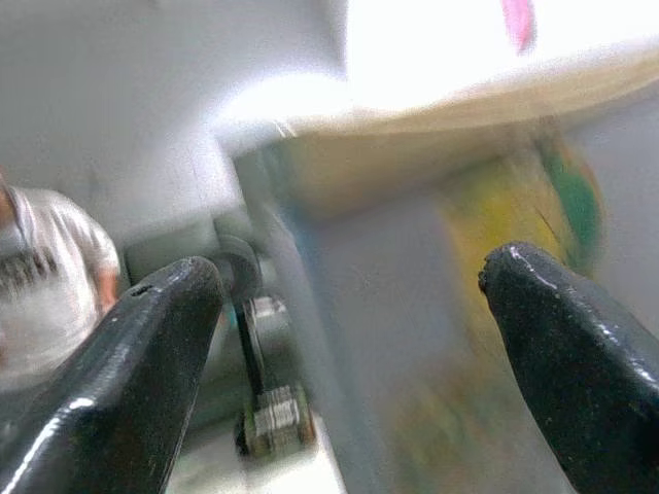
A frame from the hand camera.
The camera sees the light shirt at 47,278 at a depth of 101.4cm.
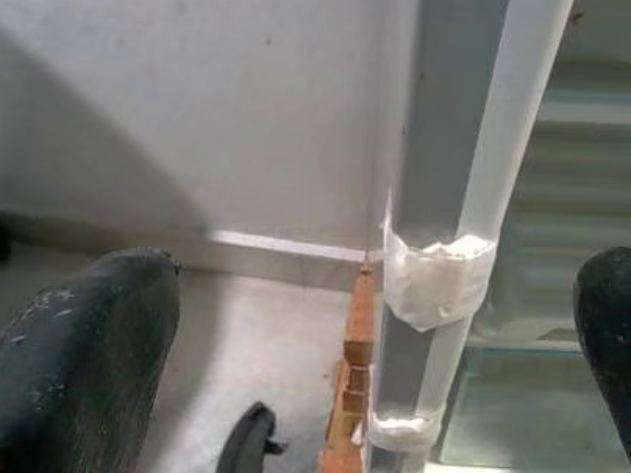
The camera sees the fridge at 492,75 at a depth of 13.6cm.
